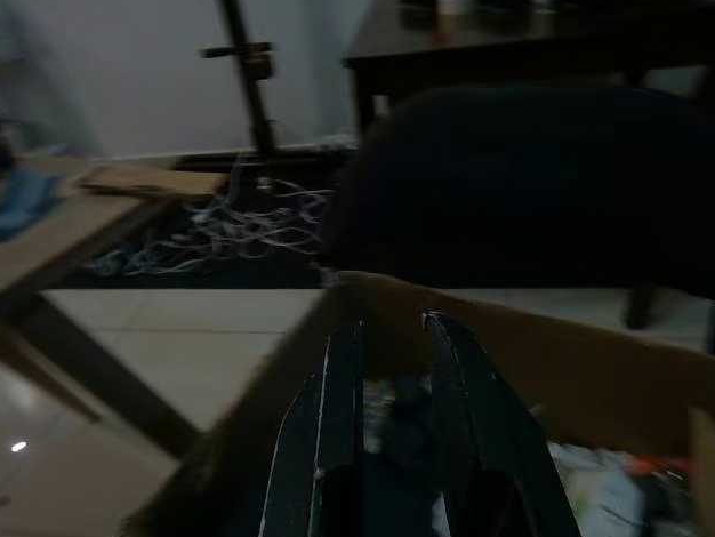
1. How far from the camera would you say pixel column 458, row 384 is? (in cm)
8
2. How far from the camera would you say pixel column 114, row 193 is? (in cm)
41
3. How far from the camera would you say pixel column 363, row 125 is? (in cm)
92
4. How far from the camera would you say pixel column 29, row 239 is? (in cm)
37
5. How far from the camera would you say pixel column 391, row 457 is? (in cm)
41
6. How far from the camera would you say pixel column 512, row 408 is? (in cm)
8
